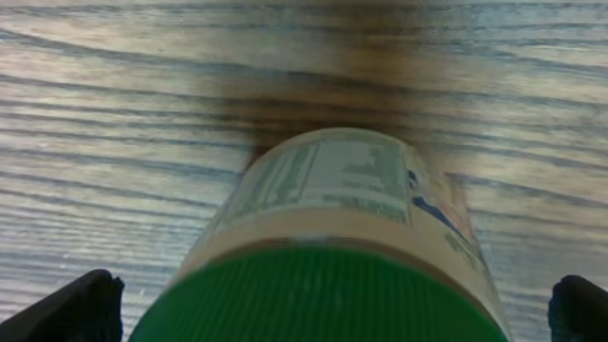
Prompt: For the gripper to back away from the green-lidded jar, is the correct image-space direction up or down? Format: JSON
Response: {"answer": "down"}

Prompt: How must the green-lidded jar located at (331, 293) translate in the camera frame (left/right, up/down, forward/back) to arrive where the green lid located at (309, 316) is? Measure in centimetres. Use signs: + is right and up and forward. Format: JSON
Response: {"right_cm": -0.2, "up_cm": -0.1, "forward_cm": -0.4}

